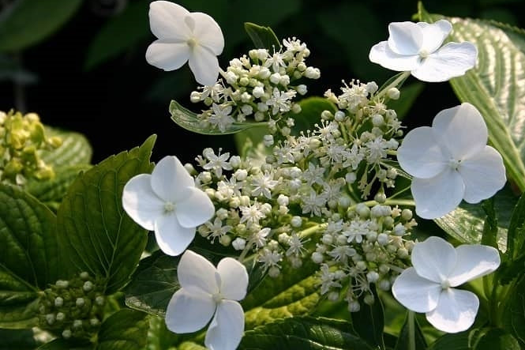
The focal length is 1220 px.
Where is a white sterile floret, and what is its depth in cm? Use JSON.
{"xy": [451, 162], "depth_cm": 38.1}
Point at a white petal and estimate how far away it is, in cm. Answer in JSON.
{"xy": [447, 62], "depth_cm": 39.7}
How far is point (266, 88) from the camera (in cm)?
40.9
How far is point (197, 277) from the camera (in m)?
0.37
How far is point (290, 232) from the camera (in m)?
0.39
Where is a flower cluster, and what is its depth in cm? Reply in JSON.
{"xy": [258, 89], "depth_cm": 40.0}
